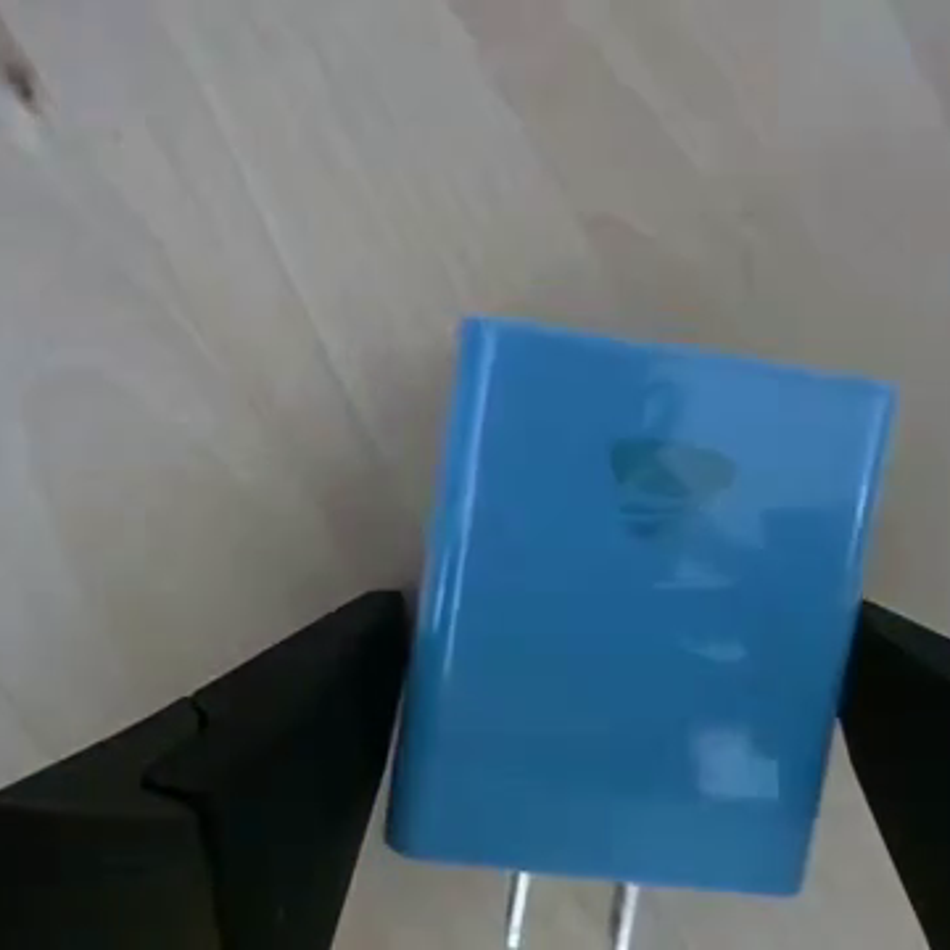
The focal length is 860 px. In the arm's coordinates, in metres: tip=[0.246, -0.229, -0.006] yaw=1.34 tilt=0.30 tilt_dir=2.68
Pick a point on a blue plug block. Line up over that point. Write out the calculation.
Blue plug block: pixel (647, 608)
Spot straight below the gripper: (611, 632)
Error right in the picture ≈ -0.001 m
Error up in the picture ≈ 0.007 m
Picture right, in the arm's axes = (cos(yaw), sin(yaw)) = (cos(1.34), sin(1.34)) = (0.229, 0.973)
Picture up, in the arm's axes = (-sin(yaw), cos(yaw)) = (-0.973, 0.229)
Move = error right · picture right + error up · picture up = -0.001 · (0.229, 0.973) + 0.007 · (-0.973, 0.229) = (-0.007, 0.001) m
Target = tip + move = (0.246, -0.229) + (-0.007, 0.001) = (0.239, -0.228) m
Length of the move = √((-0.007)² + 0.001²) = 0.007 m
Lined up already (within 0.02 m)? 0.007 < 0.02, so yes
